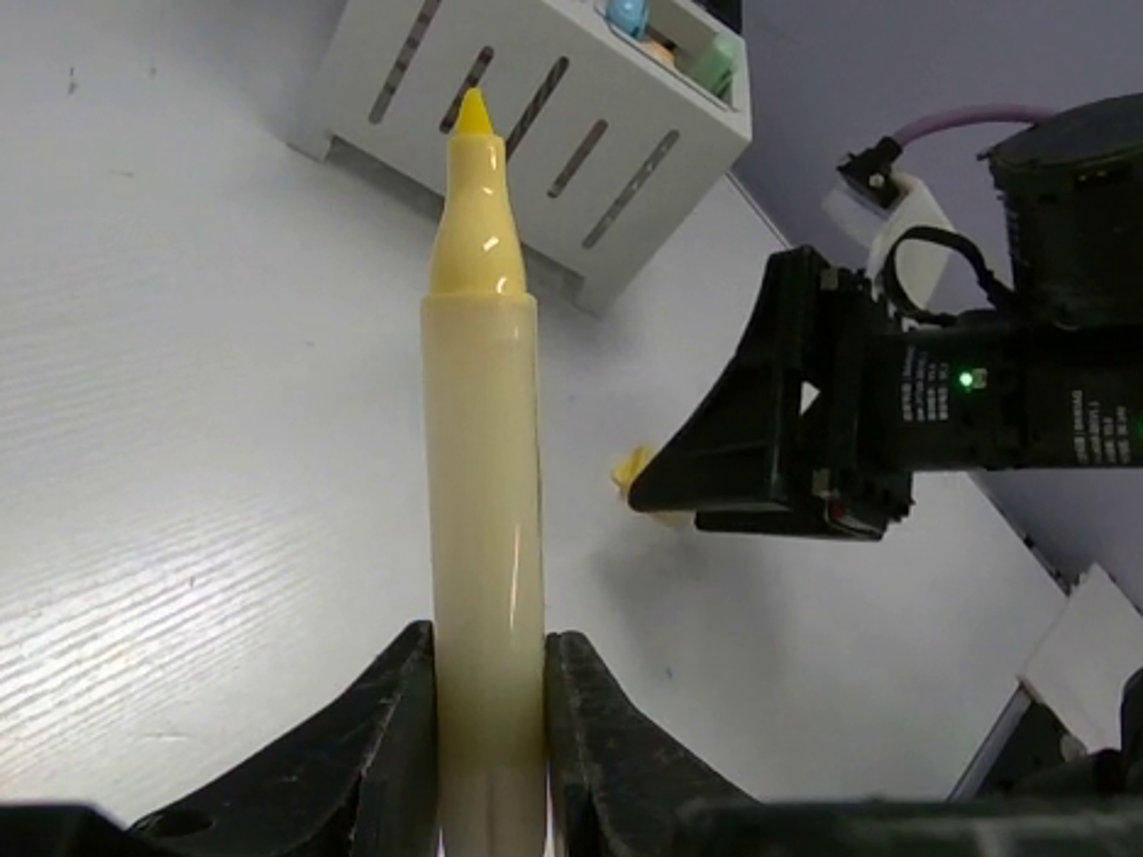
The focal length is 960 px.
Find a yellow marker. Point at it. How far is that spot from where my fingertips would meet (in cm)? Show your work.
Where the fingertips would meet: pixel (496, 645), depth ≈ 14.9 cm
Yellow marker: pixel (484, 430), depth ≈ 12.4 cm
Forward = object depth - fingertip depth = 12.4 - 14.9 = -2.5 cm
Right of the fingertips ≈ -0.1 cm
Down from the fingertips ≈ -3.1 cm
Distance = sqrt(forward^2 + right^2 + down^2) = sqrt((-2.5)^2 + (-0.1)^2 + (-3.1)^2) = 4.0 cm
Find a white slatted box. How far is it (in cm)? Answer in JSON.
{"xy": [528, 101], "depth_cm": 44.2}
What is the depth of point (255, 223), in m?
0.43
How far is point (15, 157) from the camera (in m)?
0.38
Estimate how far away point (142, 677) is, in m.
0.30
